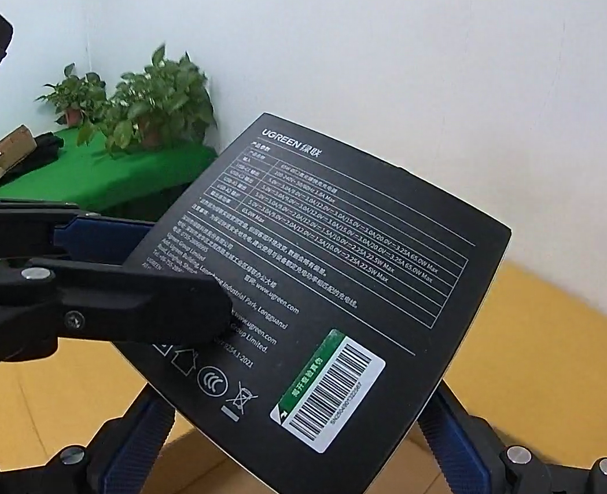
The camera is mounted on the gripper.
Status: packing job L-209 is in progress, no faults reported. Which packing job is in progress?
L-209
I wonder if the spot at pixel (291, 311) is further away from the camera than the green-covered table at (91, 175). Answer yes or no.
no
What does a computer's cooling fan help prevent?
Overheating
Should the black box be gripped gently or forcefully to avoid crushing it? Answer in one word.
Gently
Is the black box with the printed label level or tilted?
The black box is tilted.
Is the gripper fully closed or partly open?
Partly open, around a box
